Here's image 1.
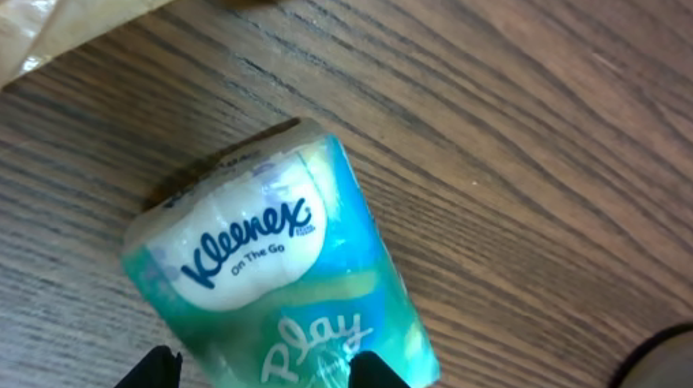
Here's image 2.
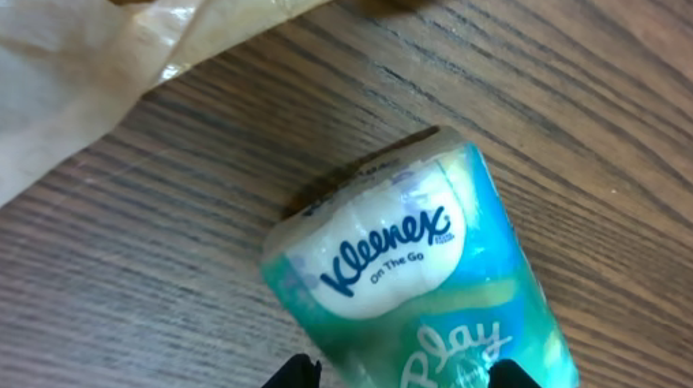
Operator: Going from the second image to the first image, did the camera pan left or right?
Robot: right
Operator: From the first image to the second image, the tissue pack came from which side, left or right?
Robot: left
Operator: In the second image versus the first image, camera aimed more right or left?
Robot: left
